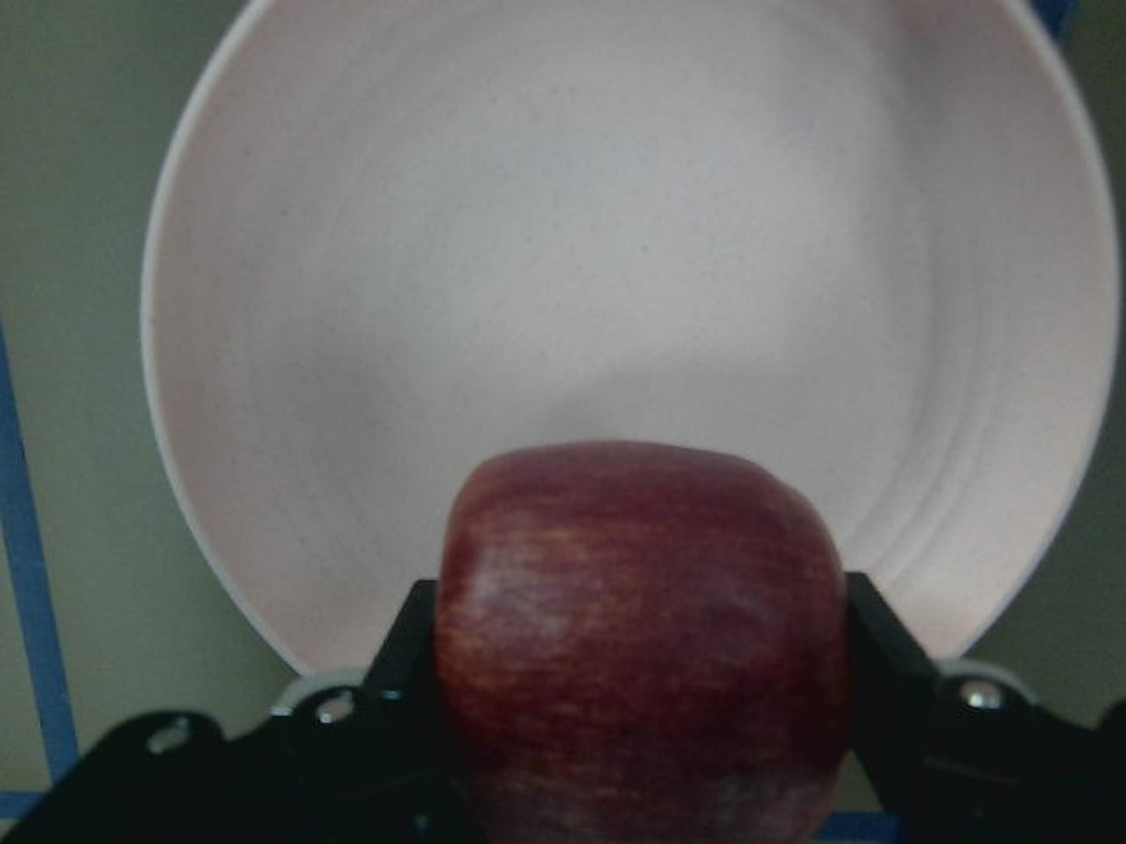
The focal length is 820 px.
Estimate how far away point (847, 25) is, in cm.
16.0
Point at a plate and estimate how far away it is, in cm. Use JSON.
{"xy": [799, 238], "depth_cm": 18.4}
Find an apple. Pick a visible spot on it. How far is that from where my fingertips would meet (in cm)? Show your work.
Where the fingertips would meet: pixel (636, 618), depth ≈ 15.9 cm
Apple: pixel (643, 642), depth ≈ 11.1 cm
Forward = object depth − fingertip depth = 11.1 − 15.9 = -4.8 cm
Right of the fingertips ≈ -0.3 cm
Down from the fingertips ≈ -0.8 cm
Straight-line distance = √(forward² + right² + down²) = √((-4.8)² + (-0.3)² + (-0.8)²) = 4.9 cm
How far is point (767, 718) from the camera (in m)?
0.11
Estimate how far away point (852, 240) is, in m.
0.18
